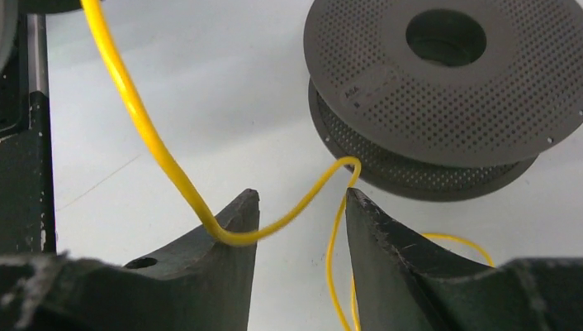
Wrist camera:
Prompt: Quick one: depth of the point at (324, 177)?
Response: 269 mm

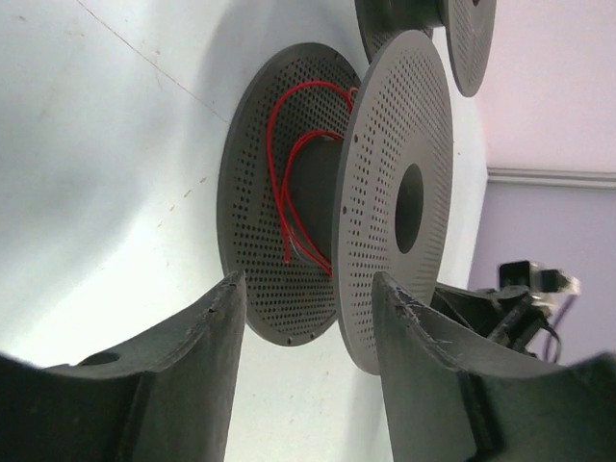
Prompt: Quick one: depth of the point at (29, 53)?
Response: 124 mm

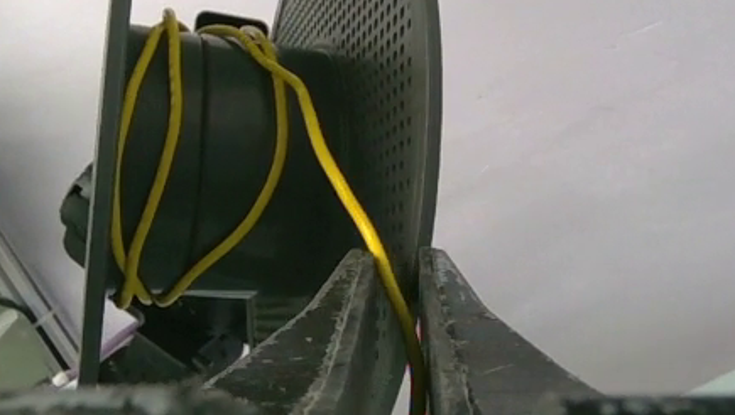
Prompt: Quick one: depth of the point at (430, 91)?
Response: 152 mm

